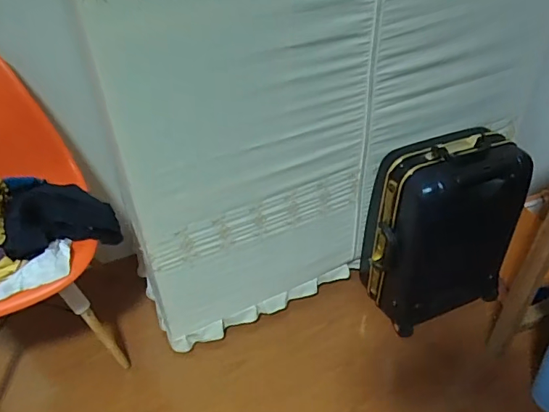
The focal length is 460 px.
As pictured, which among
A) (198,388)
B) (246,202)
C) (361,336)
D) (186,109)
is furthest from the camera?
(361,336)

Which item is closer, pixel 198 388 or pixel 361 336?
pixel 198 388

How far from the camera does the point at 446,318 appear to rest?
1.395 meters

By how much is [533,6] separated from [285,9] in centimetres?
72.5

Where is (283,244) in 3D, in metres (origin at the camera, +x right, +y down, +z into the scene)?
(0.024, 0.105, 1.267)

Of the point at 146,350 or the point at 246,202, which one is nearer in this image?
the point at 246,202

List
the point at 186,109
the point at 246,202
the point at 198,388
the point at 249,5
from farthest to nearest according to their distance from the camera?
the point at 198,388 → the point at 246,202 → the point at 186,109 → the point at 249,5

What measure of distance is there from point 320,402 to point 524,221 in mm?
726

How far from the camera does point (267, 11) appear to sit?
0.871 m

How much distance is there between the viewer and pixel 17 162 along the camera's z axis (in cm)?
118.8

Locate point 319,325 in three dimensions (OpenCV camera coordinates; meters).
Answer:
(0.136, 0.363, 1.396)

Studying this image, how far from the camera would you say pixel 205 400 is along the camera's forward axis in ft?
4.018

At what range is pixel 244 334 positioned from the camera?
1368 mm

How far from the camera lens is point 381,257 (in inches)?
49.88

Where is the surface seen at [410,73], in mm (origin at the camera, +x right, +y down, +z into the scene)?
(330, -322, 1122)

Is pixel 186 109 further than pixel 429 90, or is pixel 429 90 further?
pixel 429 90

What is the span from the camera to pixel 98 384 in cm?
131.0

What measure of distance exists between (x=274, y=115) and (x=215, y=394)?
2.493ft

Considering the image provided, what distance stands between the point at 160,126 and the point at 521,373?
1.157 meters

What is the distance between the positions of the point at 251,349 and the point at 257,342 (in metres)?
0.027

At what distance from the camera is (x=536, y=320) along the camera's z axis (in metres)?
1.267

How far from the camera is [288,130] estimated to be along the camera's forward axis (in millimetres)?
1068

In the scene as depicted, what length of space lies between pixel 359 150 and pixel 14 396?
1.147 meters
